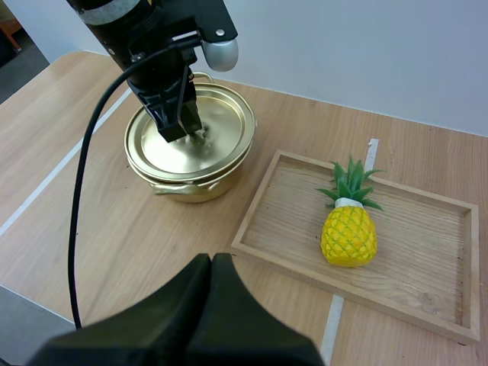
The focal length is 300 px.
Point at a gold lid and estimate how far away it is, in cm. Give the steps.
Pixel: (206, 152)
Edges: (131, 163), (249, 108)
Span in pixels = √((249 - 131)² + (163 - 108)²) = 130 px
Actual span ≈ 16.8 cm
Distance from the camera = focal length × actual span / span in pixels = 300 × 16.8 / 130 = 38.8 cm
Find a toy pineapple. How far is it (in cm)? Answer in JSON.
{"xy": [349, 242], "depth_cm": 29.6}
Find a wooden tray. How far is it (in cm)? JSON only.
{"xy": [421, 280], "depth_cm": 32.5}
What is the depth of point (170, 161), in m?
0.359
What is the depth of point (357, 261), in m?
0.301
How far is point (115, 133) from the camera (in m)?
0.493
